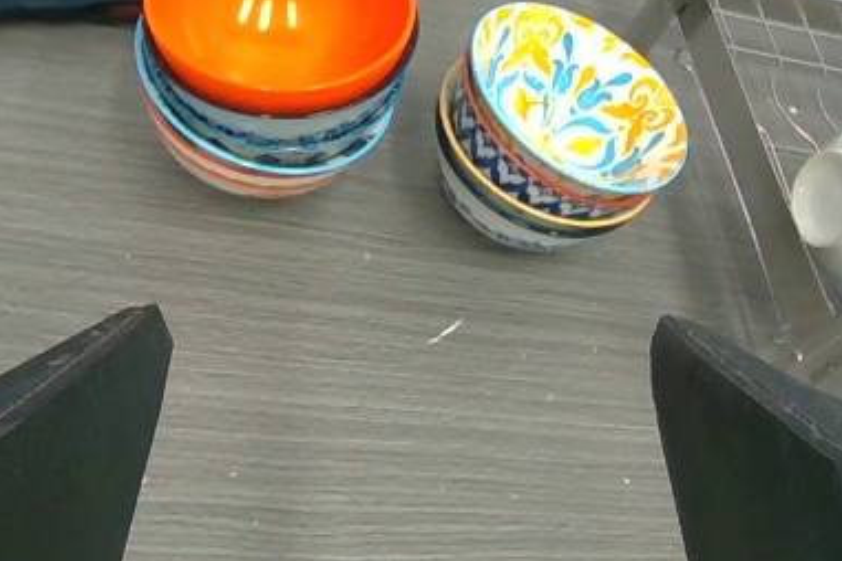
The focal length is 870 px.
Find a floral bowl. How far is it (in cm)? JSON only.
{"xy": [569, 96], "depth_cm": 47.2}
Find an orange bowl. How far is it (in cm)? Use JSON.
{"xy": [279, 14], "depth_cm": 38.8}
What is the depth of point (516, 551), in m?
0.382
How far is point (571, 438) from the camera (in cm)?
42.3
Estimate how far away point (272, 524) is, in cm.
35.7
